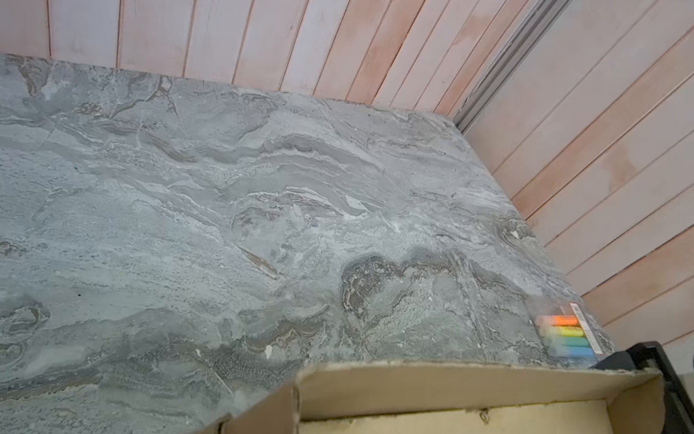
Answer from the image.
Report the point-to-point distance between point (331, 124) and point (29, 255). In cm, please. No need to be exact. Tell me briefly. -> The segment joining point (331, 124) and point (29, 255) has a length of 44 cm.
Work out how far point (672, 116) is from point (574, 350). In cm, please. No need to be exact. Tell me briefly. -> Measured point to point, point (672, 116) and point (574, 350) are 41 cm apart.
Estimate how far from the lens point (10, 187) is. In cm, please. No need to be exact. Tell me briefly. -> Along the camera's viewing axis, point (10, 187) is 35 cm out.
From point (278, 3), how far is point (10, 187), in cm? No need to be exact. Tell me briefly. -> The vector from point (278, 3) to point (10, 187) has a length of 37 cm.
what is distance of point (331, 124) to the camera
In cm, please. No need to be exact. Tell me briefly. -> Point (331, 124) has a depth from the camera of 65 cm.
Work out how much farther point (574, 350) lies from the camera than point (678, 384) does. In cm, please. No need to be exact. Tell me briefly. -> Point (574, 350) sits deeper in the scene than point (678, 384), by 33 cm.
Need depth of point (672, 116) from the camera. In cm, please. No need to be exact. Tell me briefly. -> The distance from the camera to point (672, 116) is 66 cm.
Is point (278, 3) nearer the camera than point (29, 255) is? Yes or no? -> No.
